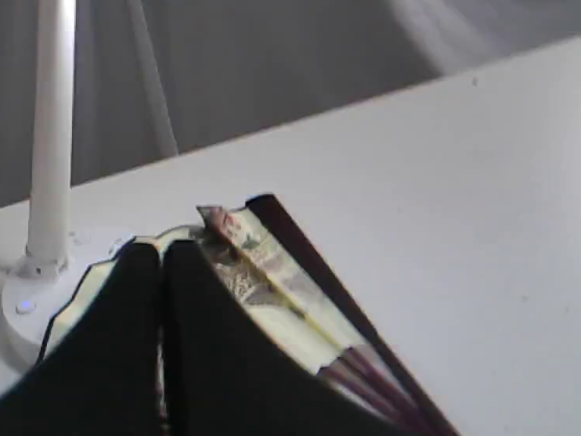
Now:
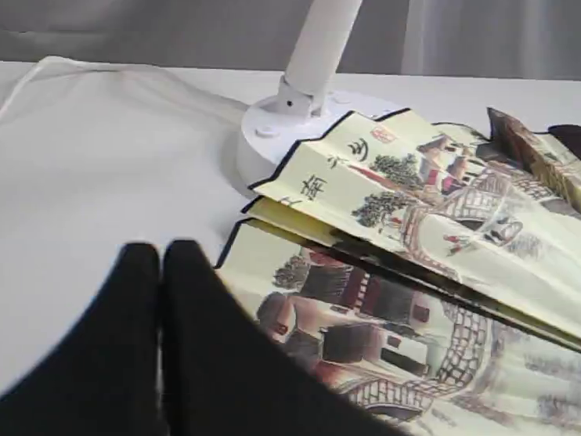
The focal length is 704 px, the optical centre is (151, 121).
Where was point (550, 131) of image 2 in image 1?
[247, 206]
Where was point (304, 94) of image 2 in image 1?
[48, 261]
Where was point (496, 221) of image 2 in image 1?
hidden
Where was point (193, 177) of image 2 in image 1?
out of view
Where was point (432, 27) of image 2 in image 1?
[160, 52]
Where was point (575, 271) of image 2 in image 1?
hidden
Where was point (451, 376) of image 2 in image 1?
out of view
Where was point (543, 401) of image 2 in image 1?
out of view
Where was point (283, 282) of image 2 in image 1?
out of view
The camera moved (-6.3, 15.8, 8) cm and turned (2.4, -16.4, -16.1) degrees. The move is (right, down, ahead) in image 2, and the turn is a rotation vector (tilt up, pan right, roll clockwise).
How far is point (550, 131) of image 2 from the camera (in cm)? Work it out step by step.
Same point in image 1: (247, 206)
Lens distortion: small
Corrected for the turn = (247, 206) rotated by (-2.4, 16.4, 16.1) degrees = (430, 299)
Disparity in y = 299 - 131 = 168 px
Pixels from centre = 299 - 121 = 178 px
Depth = (focal length * move down - pixels from centre * move ahead) / disparity = (704 * 15.8 - 178 * 8) / 168 = (11123.2 - 1424) / 168 = 9699.2 / 168 = 57.7 cm
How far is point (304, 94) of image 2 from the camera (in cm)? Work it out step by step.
Same point in image 1: (48, 261)
Lens distortion: small
Corrected for the turn = (48, 261) rotated by (-2.4, 16.4, 16.1) degrees = (209, 284)
Disparity in y = 284 - 94 = 190 px
Pixels from centre = 284 - 121 = 163 px
Depth = (focal length * move down - pixels from centre * move ahead) / disparity = (704 * 15.8 - 163 * 8) / 190 = (11123.2 - 1304) / 190 = 9819.2 / 190 = 51.7 cm
